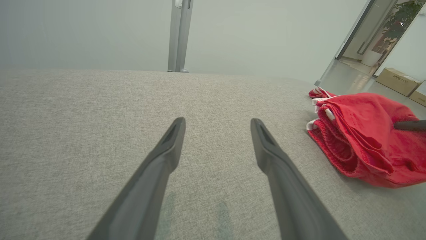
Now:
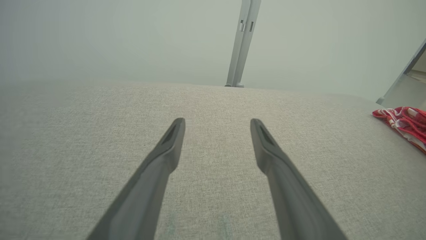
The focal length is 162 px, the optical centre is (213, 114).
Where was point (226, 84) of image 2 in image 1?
[168, 69]
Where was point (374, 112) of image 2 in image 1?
[310, 93]
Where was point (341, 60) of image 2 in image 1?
[283, 45]
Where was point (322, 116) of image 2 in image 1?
[259, 99]
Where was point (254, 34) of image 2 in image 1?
[193, 12]
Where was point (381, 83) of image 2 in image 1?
[318, 67]
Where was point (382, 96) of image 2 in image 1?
[319, 79]
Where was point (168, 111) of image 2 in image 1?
[49, 105]
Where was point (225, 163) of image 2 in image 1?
[118, 175]
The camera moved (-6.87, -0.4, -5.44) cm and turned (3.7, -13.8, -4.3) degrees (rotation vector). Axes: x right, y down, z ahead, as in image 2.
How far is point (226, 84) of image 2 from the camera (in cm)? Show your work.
In image 1: (168, 69)
Lens distortion: small
Corrected for the turn = (168, 69) rotated by (-3.7, 13.8, 4.3) degrees = (211, 80)
Disparity in x = 211 - 226 = -15 px
Pixels from centre = 211 - 213 = -2 px
Depth = (focal length * move right - pixels from centre * move ahead) / disparity = (162 * (-6.87) - (-2) * (-5.44)) / (-15) = (-1112.94 - 10.88) / (-15) = -1123.82 / (-15) = 74.9 cm
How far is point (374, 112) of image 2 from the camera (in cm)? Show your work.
In image 1: (310, 93)
Lens distortion: too large to triangulate
Estimated depth: about 39.9 cm
